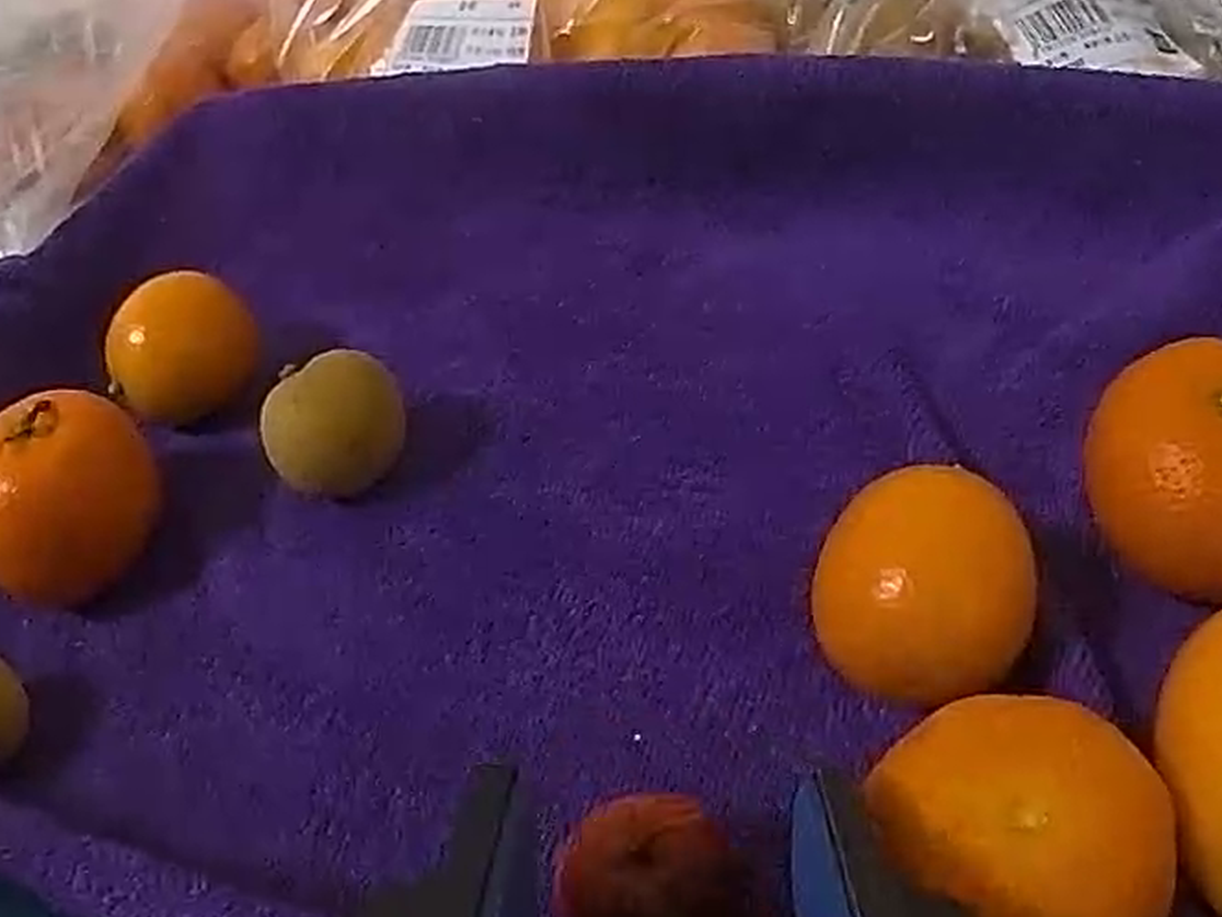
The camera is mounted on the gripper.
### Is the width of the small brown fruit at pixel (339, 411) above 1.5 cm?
yep

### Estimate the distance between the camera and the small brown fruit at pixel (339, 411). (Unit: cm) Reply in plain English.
From where the picture was taken, the small brown fruit at pixel (339, 411) is about 19.9 cm away.

